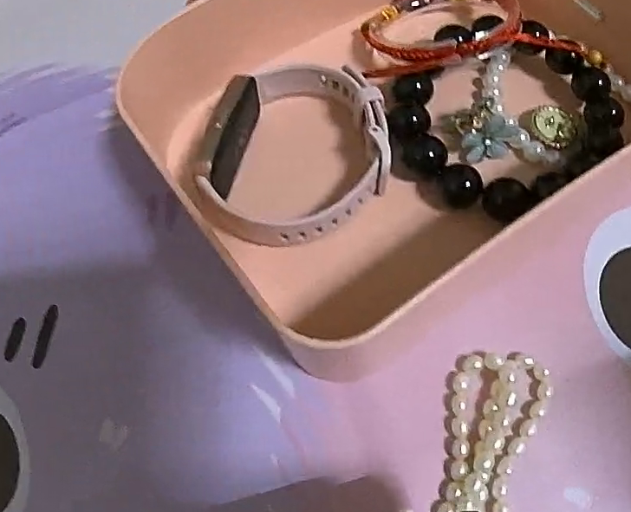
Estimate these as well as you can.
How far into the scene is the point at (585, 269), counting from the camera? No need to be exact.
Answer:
about 16 centimeters
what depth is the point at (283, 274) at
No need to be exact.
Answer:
about 17 centimeters
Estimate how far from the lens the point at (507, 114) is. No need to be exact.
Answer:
about 18 centimeters
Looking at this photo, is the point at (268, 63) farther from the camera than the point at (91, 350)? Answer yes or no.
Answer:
yes
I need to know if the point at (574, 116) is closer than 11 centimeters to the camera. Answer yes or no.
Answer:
no
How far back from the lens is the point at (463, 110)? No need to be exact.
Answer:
about 19 centimeters
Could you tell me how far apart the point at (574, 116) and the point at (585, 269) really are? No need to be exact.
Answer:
about 6 centimeters
